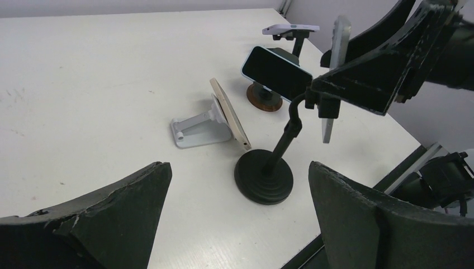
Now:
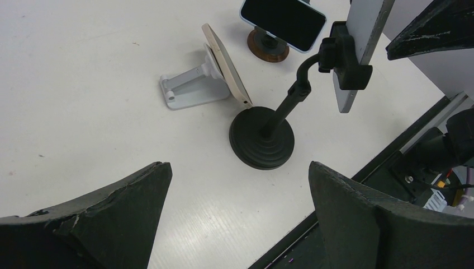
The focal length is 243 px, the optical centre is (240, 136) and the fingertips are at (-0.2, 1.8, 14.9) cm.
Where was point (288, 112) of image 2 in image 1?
[285, 149]
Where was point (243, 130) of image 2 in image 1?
[247, 169]
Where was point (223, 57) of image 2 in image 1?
[226, 105]
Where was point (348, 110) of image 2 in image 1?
[328, 139]
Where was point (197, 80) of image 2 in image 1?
[204, 124]
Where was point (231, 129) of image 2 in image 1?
[236, 168]
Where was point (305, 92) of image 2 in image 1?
[297, 127]
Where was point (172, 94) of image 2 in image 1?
[181, 135]
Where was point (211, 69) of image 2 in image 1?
[216, 115]
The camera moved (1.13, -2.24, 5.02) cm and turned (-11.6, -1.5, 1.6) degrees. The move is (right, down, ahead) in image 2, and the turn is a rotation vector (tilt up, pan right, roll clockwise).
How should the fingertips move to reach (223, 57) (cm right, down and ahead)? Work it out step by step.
Match in image 1: (226, 105)
Lens distortion: small
Without the rotation = (226, 105) rotated by (11.6, 1.5, -1.6) degrees = (230, 53)
Shift in x = 230 − 223 = 7 px, too small to triangulate
Depth ≈ 36.9 cm
Right of the camera = (x − centre x) × depth ÷ focal length = (223 − 240) × 36.9 ÷ 243 = -2.6 cm
Down from the camera = (y − centre y) × depth ÷ focal length = (57 − 136) × 36.9 ÷ 243 = -12.0 cm
Offset = (right, down, depth) − fingertips = (-2.6, -12.0, 36.9) − (-0.2, 1.8, 14.9) = (-2.4, -13.8, 22.0) cm
Would the fingertips close on that exact spot? no
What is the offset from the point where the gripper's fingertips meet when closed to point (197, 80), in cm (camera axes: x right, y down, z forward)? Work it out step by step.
Match in image 1: (204, 124)
Lens distortion: small
Without the rotation = (204, 124) rotated by (11.6, 1.5, -1.6) degrees = (208, 75)
Shift in x = 208 − 197 = 11 px
Pixels from centre = 208 − 240 = -32 px
Depth = (focal length × move right − pixels from centre × move ahead) ÷ shift = (243 × 1.13 − (-32) × 5.02) ÷ 11 = (274.59 − (-160.64)) ÷ 11 = 435.23 ÷ 11 = 39.6 cm
Right of the camera = (x − centre x) × depth ÷ focal length = (197 − 240) × 39.6 ÷ 243 = -7.0 cm
Down from the camera = (y − centre y) × depth ÷ focal length = (80 − 136) × 39.6 ÷ 243 = -9.1 cm
Offset = (right, down, depth) − fingertips = (-7.0, -9.1, 39.6) − (-0.2, 1.8, 14.9) = (-6.8, -10.9, 24.7) cm
Would the fingertips close on that exact spot? no
